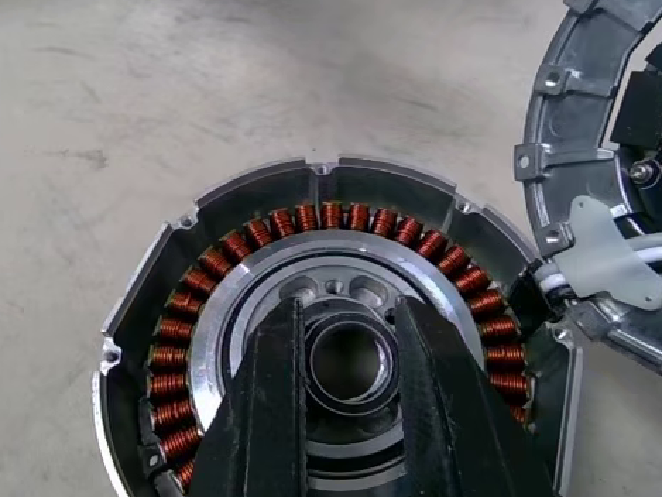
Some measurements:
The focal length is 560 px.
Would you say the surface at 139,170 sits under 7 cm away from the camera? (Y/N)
N
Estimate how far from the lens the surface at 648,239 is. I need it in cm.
9.7 cm
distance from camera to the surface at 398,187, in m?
0.125 m
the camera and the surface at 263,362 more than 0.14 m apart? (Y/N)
N
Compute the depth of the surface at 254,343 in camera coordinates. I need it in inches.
3.3 in
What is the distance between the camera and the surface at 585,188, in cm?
10.5 cm
